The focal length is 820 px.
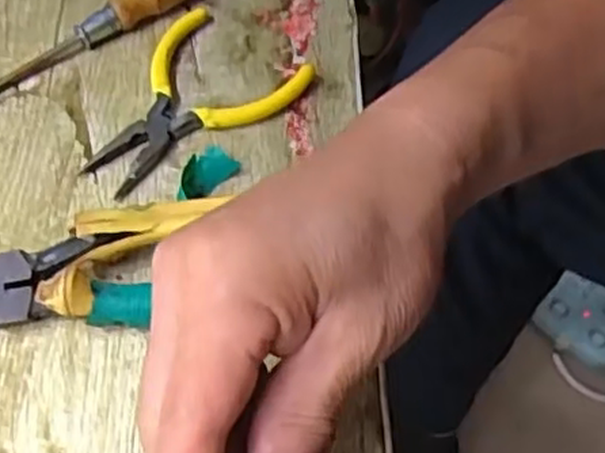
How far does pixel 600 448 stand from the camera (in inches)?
32.99

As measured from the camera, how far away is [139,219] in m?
0.34

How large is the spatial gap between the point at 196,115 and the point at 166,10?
3.03 inches

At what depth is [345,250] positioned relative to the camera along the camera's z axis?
23.4 centimetres

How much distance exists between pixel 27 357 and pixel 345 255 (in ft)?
0.54

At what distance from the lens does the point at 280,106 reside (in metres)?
0.41

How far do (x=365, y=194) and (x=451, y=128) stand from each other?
1.80 inches

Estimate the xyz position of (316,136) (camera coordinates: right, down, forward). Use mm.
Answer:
(7, -44, 412)

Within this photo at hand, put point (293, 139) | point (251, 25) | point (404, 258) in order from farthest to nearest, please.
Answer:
point (251, 25), point (293, 139), point (404, 258)

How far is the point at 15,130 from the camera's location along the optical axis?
40.1 centimetres

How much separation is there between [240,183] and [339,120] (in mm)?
61

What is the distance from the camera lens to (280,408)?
24.3 centimetres

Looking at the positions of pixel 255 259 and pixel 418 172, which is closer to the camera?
pixel 255 259

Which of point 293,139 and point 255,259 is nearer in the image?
point 255,259

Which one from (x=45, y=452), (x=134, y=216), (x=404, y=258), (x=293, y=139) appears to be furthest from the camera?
(x=293, y=139)

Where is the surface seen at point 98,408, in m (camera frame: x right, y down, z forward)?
(-0.081, 0.072, 0.319)

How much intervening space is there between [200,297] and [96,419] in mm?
120

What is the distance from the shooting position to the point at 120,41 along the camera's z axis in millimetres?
442

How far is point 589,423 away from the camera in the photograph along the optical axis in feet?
2.80

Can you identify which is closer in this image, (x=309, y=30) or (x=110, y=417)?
(x=110, y=417)

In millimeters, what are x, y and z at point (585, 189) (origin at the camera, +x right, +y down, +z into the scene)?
(137, -18, 405)

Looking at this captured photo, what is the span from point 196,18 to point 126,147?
93mm

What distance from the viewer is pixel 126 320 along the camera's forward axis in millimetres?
334
